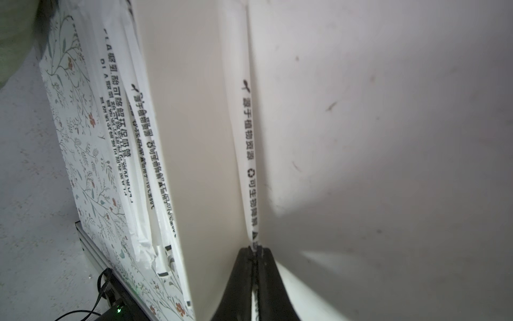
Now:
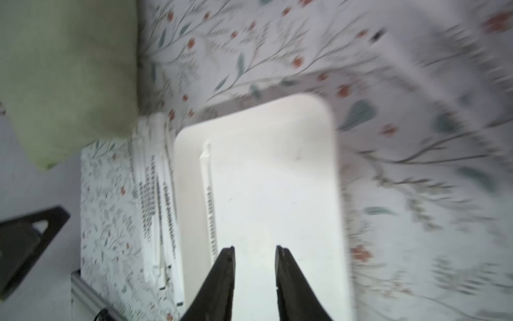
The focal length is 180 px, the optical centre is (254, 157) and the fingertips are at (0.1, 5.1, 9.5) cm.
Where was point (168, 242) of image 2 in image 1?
[161, 207]
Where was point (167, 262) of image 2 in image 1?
[164, 240]
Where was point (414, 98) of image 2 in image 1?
out of view
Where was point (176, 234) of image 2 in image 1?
[170, 197]
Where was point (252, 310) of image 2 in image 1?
out of view
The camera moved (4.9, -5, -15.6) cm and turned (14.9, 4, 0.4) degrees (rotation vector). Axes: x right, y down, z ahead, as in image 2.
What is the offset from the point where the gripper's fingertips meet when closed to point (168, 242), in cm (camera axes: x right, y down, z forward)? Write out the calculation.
In image 1: (161, 207)
Lens distortion: small
Without the rotation = (161, 207) rotated by (-14.9, -4, -0.4) degrees = (132, 267)
Shift in x = 132 − 168 = -36 px
Pixels from centre = 132 − 254 = -122 px
Depth = (focal length × move right − pixels from centre × move ahead) / shift = (180 × 4.9 − (-122) × (-15.6)) / (-36) = (882 − 1903.2) / (-36) = -1021.2 / (-36) = 28.4 cm
Right of the camera ≈ -13.6 cm
Down from the camera ≈ 12.5 cm
From the fingertips = (right, down, depth) − fingertips = (-13.6, 12.5, 28.4) − (0.1, 5.1, 9.5) = (-13.7, 7.4, 18.9) cm
Between the fingers? no
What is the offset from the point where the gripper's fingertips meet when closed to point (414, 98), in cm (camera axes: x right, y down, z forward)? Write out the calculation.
In image 1: out of view, so can't triangulate
Estimated depth ≈ 14.2 cm
Right of the camera ≈ 12.7 cm
Down from the camera ≈ -4.4 cm
From the fingertips = (right, down, depth) − fingertips = (12.7, -4.4, 14.2) − (0.1, 5.1, 9.5) = (12.6, -9.5, 4.7) cm
Between the fingers? no
